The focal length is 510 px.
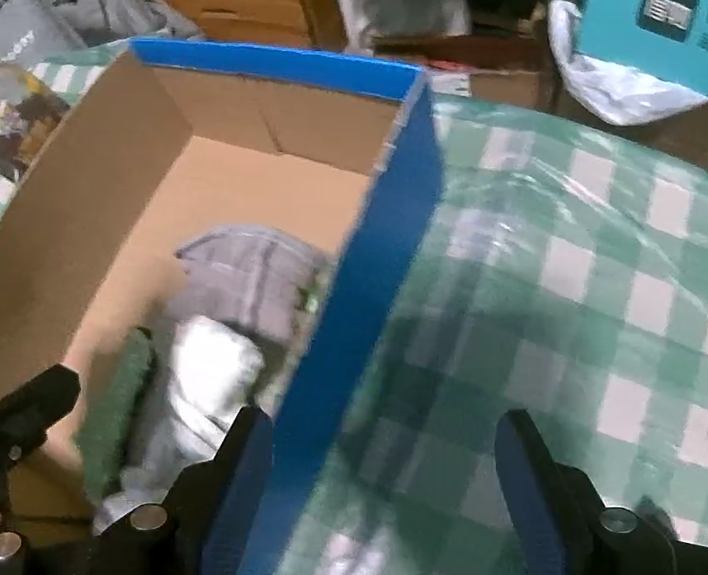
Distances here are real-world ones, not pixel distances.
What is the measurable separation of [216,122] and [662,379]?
13.99 inches

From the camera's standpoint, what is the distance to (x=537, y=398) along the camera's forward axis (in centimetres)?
26.6

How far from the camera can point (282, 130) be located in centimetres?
33.5

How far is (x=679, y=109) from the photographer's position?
391mm

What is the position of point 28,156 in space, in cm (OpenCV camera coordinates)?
(-24.6, -9.9, 31.8)

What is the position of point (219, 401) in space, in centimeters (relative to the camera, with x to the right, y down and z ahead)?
(-5.9, 4.9, 21.4)

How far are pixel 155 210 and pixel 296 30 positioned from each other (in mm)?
572

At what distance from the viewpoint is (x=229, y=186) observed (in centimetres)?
36.9

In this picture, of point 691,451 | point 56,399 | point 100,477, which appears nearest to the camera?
point 56,399

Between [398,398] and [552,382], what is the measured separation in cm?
8.8

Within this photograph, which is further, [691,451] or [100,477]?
[100,477]

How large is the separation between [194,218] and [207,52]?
0.419 feet

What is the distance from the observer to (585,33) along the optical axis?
396mm

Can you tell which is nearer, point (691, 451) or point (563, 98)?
point (691, 451)

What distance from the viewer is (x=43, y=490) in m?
0.276

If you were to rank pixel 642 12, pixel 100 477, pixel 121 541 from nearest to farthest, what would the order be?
pixel 121 541, pixel 100 477, pixel 642 12

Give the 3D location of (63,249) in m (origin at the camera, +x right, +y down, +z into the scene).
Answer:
(-0.204, -0.027, 0.316)

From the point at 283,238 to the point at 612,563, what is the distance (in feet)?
0.722

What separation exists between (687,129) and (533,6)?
420 mm

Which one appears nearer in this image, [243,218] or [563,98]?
[243,218]

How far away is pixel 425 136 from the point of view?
25.3 centimetres

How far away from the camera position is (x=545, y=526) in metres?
0.076

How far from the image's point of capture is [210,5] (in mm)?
814
